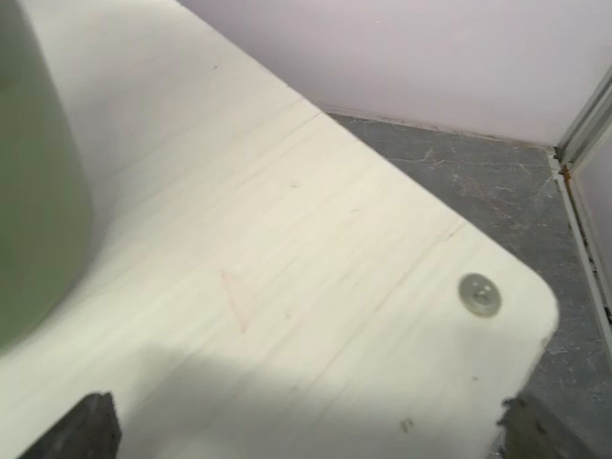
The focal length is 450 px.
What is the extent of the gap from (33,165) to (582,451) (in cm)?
11.4

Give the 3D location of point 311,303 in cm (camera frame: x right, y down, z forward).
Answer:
(0.2, 1.8, 13.0)

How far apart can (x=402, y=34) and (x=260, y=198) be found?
1.681 feet

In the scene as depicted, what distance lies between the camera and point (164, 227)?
138mm

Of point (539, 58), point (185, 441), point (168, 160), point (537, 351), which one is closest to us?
point (185, 441)

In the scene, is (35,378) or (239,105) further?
(239,105)

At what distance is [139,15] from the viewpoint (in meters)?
0.196

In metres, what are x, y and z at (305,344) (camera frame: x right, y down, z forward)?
(0.000, 0.027, 0.124)

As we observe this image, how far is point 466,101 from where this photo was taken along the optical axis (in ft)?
2.148

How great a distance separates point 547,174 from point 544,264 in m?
0.153

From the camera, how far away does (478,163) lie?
656 millimetres

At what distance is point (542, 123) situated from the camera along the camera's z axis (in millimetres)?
670

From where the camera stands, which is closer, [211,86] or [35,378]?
[35,378]

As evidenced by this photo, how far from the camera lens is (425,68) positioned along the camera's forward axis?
2.024 feet

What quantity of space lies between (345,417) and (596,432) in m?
0.485

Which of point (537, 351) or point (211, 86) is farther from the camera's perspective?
point (211, 86)

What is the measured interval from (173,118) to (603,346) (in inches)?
21.96

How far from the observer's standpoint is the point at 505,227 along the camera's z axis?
0.600 m

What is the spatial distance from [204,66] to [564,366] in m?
0.507

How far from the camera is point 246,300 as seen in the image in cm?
12.9

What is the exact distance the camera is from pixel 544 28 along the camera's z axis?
1.811 feet

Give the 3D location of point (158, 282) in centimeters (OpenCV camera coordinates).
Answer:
(-4.1, 1.3, 12.8)

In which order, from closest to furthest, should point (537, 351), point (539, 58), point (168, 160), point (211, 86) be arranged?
point (537, 351)
point (168, 160)
point (211, 86)
point (539, 58)
